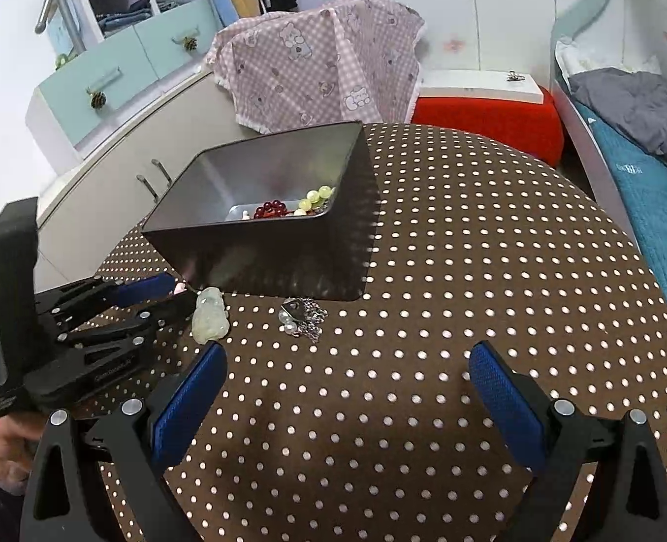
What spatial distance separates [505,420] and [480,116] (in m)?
1.31

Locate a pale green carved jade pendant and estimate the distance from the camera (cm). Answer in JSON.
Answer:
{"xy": [209, 315], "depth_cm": 19.3}

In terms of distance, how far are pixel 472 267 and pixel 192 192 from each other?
0.699 ft

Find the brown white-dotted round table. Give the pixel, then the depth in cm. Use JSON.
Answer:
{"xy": [447, 282], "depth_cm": 16.8}

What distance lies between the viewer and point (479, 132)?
110.1 centimetres

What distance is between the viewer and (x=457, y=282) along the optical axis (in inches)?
6.52

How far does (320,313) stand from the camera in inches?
7.03

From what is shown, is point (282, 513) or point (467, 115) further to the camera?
point (467, 115)

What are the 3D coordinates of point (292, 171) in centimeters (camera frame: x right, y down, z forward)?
(-3.2, -7.6, 22.4)

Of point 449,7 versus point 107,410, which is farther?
point 449,7

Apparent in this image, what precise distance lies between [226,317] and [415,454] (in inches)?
5.51

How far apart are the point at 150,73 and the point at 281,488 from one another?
1.10 metres

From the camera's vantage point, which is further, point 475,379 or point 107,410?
point 107,410

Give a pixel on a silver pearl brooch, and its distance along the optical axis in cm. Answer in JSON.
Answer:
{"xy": [301, 318], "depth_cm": 17.8}

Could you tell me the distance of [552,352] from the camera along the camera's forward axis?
124 millimetres

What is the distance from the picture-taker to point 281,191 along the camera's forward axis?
24.5 centimetres

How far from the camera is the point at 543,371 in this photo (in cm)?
12.0

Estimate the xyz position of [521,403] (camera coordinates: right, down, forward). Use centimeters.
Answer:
(5.2, 3.8, 6.8)

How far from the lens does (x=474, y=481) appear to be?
101 millimetres

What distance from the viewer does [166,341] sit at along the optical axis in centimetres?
20.0
